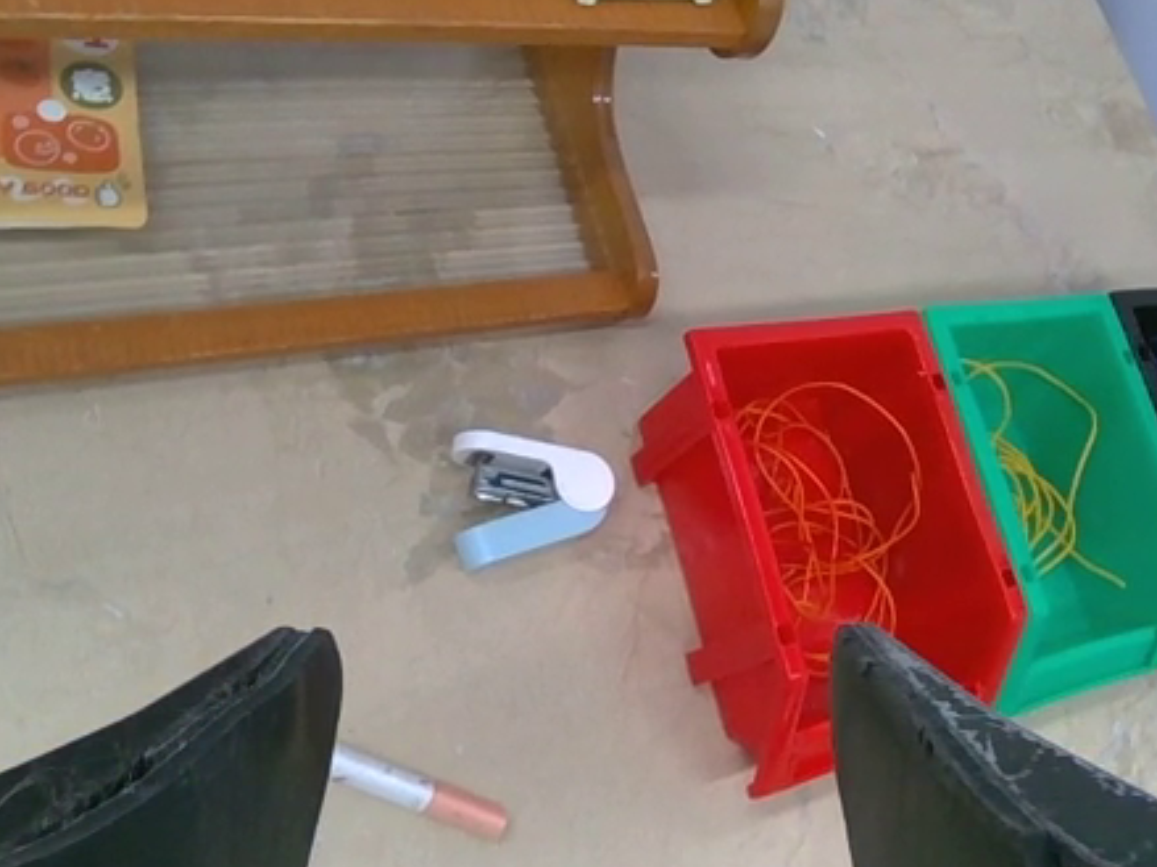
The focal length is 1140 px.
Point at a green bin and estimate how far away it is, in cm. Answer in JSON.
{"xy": [1108, 631], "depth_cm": 55.7}
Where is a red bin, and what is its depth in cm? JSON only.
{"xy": [820, 362], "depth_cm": 48.1}
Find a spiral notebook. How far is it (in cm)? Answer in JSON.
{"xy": [11, 111], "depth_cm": 41.7}
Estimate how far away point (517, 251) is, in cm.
51.8
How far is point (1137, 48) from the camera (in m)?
0.805
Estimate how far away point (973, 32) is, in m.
0.714
